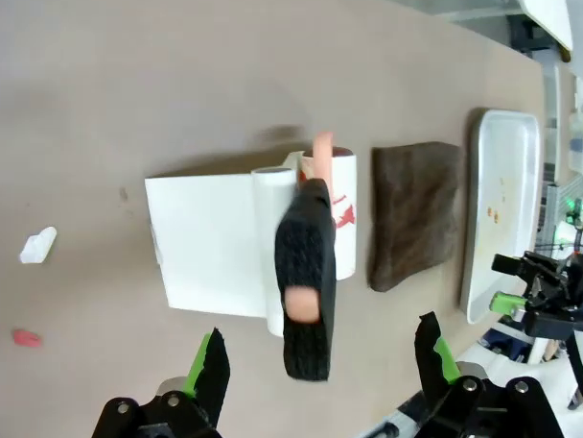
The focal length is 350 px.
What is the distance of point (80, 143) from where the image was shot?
203 mm

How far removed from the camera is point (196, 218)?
23.0 cm

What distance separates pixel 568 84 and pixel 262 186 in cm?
204.1

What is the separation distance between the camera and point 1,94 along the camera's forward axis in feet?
0.53

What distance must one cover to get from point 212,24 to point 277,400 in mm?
373

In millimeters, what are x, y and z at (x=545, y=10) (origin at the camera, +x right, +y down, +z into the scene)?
(709, -584, 654)

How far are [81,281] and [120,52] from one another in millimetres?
166

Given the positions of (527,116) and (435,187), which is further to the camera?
(527,116)

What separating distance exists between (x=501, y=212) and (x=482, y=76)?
0.26 metres

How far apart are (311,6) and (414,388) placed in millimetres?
584

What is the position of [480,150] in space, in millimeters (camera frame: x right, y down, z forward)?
(269, -98, 439)

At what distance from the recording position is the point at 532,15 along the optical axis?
0.60 metres

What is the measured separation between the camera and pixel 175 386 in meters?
0.10

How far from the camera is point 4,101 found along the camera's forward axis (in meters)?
0.17

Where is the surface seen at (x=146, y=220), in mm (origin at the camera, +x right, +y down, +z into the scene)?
(-106, 1, 240)

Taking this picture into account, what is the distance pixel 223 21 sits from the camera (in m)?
0.24

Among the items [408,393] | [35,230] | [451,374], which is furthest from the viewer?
[408,393]

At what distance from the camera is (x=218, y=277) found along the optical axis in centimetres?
23.8

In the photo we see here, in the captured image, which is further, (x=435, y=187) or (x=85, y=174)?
(x=435, y=187)

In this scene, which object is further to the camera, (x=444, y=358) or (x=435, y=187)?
(x=435, y=187)

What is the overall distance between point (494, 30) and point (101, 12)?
2.97m

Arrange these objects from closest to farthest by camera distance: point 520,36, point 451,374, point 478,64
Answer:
point 451,374
point 478,64
point 520,36

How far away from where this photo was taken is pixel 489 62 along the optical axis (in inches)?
18.43
